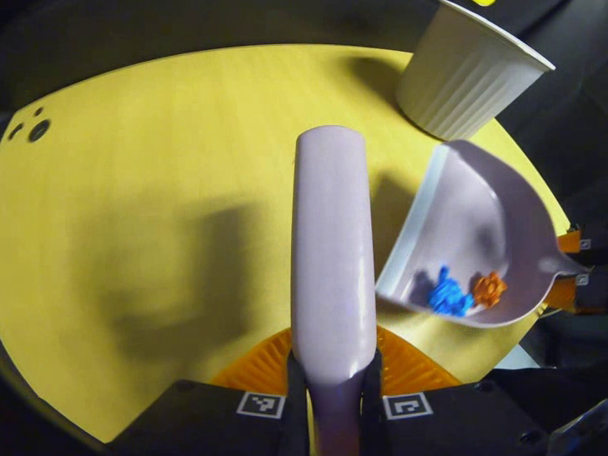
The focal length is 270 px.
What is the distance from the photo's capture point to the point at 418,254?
24.1 centimetres

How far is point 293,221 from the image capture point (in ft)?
0.405

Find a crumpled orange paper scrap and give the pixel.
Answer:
[489, 288]

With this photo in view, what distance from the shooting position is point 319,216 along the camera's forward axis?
116 mm

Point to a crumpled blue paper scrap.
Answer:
[448, 295]

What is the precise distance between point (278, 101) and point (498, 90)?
10.86 inches

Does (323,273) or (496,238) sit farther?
(496,238)

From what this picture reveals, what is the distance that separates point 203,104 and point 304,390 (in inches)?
13.44

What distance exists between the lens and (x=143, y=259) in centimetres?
20.4

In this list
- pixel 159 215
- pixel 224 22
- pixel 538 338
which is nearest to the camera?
pixel 159 215

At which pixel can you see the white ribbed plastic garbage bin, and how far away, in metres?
[465,74], 0.206 metres

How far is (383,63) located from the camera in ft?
1.363

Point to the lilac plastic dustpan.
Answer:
(465, 237)

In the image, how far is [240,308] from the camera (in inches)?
8.14

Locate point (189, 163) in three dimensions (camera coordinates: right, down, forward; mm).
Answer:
(-119, -72, 251)

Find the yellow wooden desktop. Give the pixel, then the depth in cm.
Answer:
(148, 178), 23.5 cm

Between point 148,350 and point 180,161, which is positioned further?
point 180,161

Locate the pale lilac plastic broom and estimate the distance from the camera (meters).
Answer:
(333, 237), 0.112 meters

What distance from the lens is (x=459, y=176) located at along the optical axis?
0.259 m

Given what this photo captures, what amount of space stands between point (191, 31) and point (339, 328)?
1.575 ft

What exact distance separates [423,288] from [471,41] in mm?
293

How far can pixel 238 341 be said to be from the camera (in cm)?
19.5

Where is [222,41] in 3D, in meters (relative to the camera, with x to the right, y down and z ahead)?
(-0.152, -0.352, 0.332)
